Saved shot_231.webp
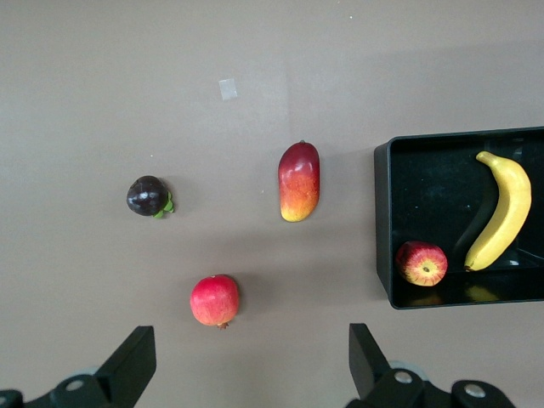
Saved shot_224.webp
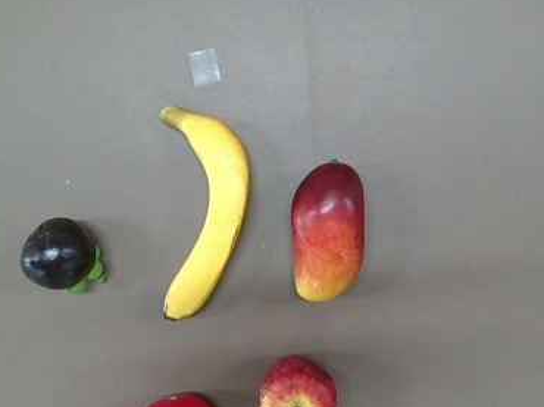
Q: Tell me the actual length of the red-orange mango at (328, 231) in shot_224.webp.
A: 11.7cm
